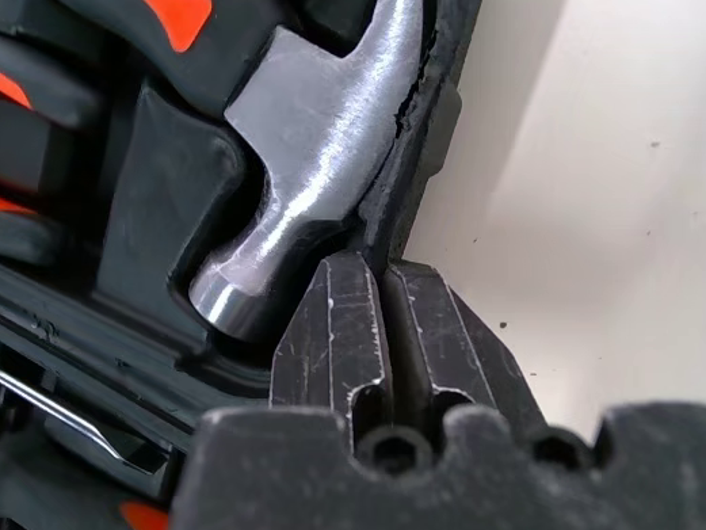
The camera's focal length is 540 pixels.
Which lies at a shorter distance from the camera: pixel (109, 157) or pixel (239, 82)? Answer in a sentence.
Measured from the camera, the closer of pixel (109, 157) and pixel (239, 82) is pixel (239, 82).
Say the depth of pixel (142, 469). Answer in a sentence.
Relative to the camera, pixel (142, 469) sits at a depth of 5.2 inches.
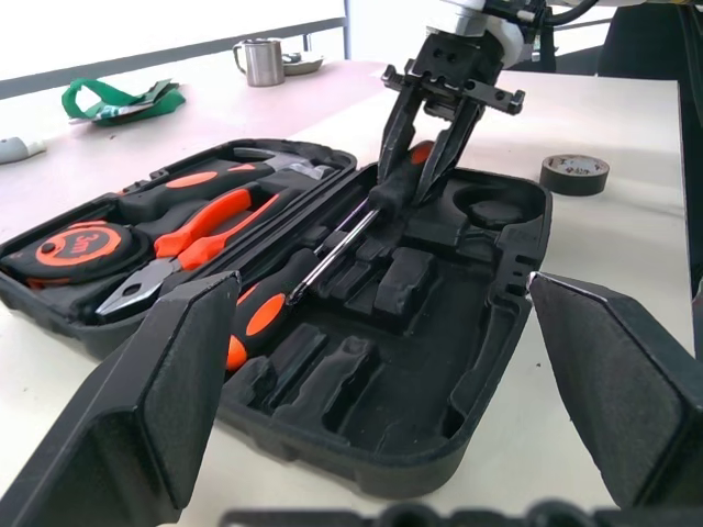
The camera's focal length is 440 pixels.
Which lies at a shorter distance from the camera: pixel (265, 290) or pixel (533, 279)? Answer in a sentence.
Measured from the camera, the closer of pixel (265, 290) and pixel (533, 279) is pixel (533, 279).
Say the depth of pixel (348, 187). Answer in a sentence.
Relative to the camera, pixel (348, 187) sits at a depth of 12.0 inches.
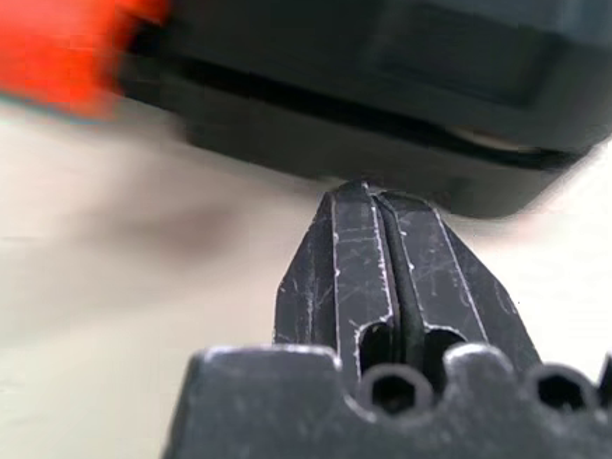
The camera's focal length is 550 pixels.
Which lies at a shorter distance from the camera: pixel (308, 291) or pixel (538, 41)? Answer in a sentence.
Measured from the camera, the closer of pixel (308, 291) and pixel (538, 41) is pixel (308, 291).
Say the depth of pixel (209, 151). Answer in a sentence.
Relative to the camera, pixel (209, 151) sits at a depth of 5.2 inches.
